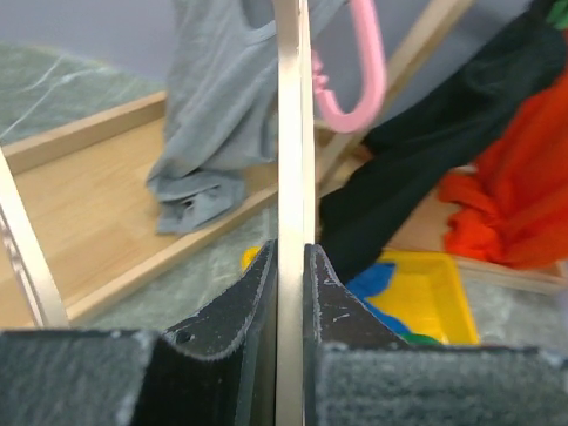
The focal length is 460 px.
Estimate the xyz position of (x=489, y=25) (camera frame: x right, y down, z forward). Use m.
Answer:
(0.318, -0.290, 0.675)

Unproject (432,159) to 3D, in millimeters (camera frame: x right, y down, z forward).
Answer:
(156, -57, 472)

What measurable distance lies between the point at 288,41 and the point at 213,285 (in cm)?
55.6

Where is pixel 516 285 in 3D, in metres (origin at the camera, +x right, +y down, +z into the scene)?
(0.455, 0.142, 0.869)

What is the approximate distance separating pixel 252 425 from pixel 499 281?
90.0 cm

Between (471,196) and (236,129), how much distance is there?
56.8cm

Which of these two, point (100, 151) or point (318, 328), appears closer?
point (318, 328)

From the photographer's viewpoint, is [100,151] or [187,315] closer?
[187,315]

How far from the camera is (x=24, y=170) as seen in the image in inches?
24.82

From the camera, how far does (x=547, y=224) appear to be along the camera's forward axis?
0.722 m

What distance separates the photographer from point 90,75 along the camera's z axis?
758mm

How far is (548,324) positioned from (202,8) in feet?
2.748

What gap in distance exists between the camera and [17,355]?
35 millimetres

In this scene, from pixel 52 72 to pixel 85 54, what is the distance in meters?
0.061

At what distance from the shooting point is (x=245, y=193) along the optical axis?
0.676m

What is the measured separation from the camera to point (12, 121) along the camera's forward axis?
2.201 feet

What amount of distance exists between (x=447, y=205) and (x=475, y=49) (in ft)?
1.051

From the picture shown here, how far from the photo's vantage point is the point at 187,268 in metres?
0.660

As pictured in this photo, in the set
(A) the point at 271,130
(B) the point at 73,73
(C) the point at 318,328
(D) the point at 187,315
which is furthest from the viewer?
(B) the point at 73,73

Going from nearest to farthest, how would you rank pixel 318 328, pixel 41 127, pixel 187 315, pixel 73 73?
1. pixel 318 328
2. pixel 187 315
3. pixel 41 127
4. pixel 73 73

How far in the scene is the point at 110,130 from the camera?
27.34 inches

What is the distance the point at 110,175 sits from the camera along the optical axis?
67.8cm

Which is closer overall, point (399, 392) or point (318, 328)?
point (399, 392)
